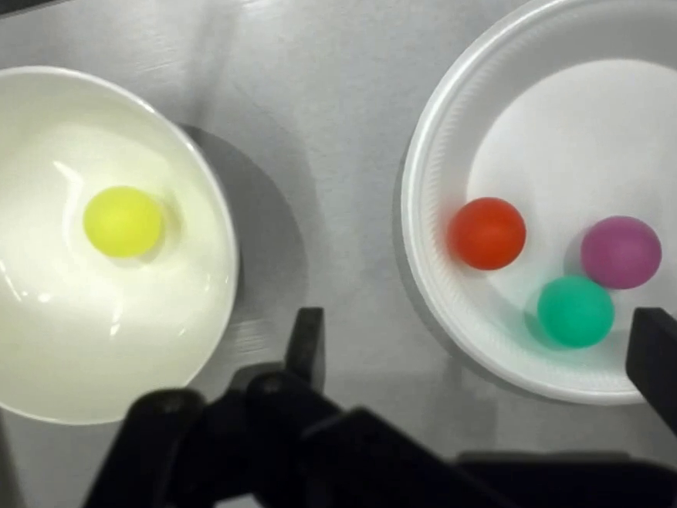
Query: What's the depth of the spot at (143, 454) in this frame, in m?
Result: 0.096 m.
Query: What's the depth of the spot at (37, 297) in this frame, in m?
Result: 0.346 m.
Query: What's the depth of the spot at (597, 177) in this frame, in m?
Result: 0.311 m.
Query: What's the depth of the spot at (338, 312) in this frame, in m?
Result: 0.353 m.
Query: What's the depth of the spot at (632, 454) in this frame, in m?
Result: 0.349 m.
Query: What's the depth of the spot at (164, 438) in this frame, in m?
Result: 0.100 m.
